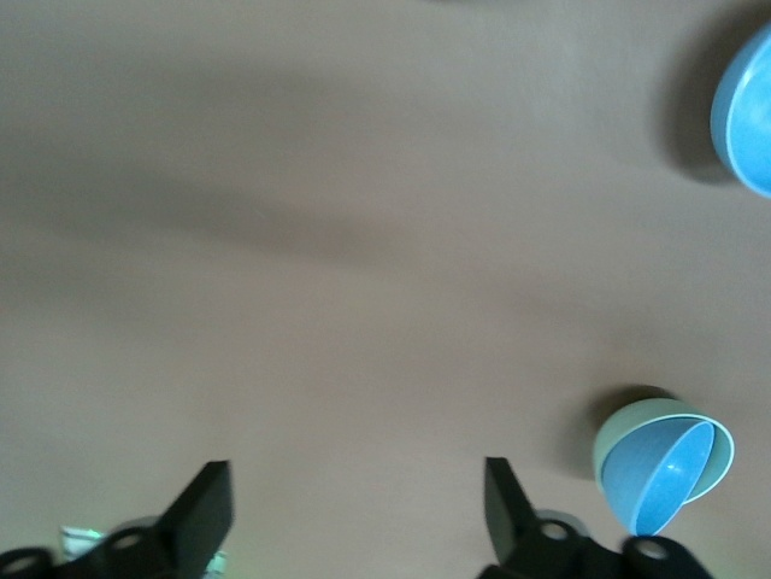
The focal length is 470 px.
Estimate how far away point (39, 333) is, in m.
0.444
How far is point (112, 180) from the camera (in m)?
0.380
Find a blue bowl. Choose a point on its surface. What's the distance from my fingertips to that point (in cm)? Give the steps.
Where the fingertips would meet: at (359, 471), depth ≈ 16.4 cm
Blue bowl: at (654, 467), depth ≈ 41.6 cm
Ahead = object depth − fingertip depth = 41.6 − 16.4 = 25.2 cm
Right of the fingertips ≈ 24.9 cm
Down from the fingertips ≈ 9.3 cm
Distance = √(ahead² + right² + down²) = √(25.2² + 24.9² + 9.3²) = 36.6 cm
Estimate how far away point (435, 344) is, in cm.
45.7
